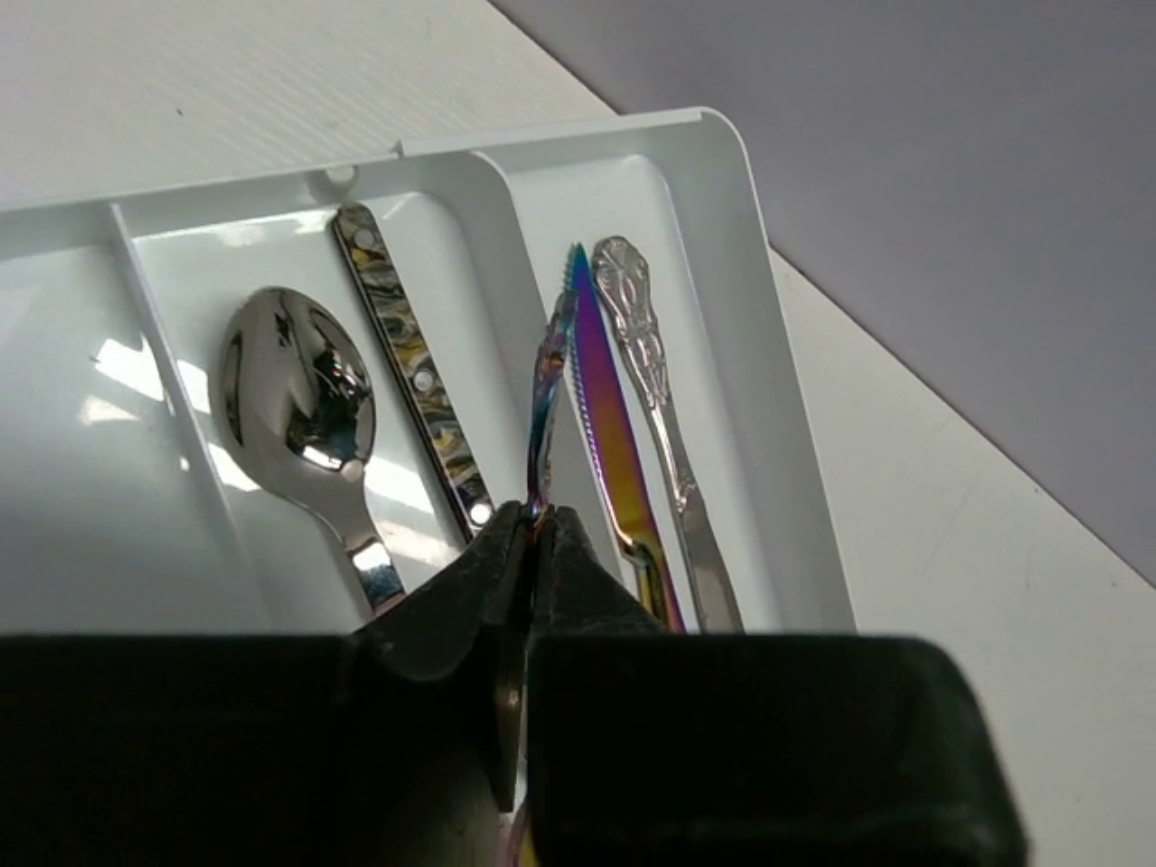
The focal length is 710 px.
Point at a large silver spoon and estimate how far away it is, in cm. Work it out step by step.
Position in the image: (295, 392)
Endpoints: (235, 462), (373, 441)
Apparent size = sqrt((373 - 235)^2 + (462 - 441)^2) = 140 px
Real size ≈ 3.7 cm
Depth = focal length * real size / apparent size = 710 * 3.7 / 140 = 18.8 cm
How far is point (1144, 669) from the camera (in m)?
0.546
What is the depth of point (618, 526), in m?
0.272
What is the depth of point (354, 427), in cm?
20.0
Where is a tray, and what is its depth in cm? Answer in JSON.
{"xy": [134, 531], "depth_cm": 18.6}
